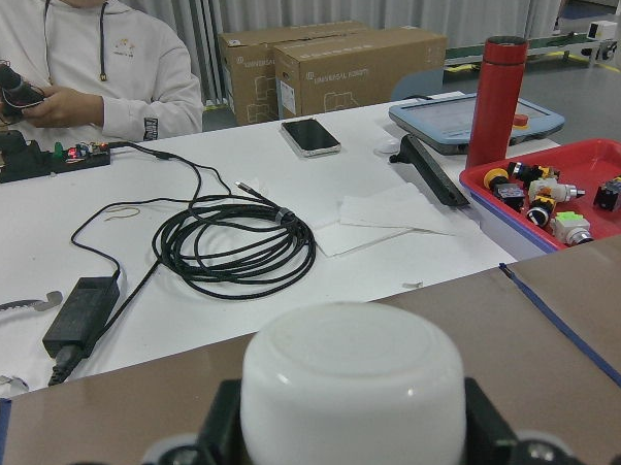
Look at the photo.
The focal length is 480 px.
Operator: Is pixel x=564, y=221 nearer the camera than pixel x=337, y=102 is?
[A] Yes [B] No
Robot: [A] Yes
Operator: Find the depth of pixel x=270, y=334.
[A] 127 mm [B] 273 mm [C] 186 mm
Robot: [A] 127 mm
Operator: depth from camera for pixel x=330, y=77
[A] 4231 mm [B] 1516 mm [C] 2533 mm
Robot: [C] 2533 mm
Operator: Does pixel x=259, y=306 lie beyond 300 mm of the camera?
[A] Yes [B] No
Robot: [A] Yes
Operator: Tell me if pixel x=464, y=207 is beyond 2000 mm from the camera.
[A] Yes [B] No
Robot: [B] No
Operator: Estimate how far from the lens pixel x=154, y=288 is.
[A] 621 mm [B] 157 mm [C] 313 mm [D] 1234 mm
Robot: [A] 621 mm
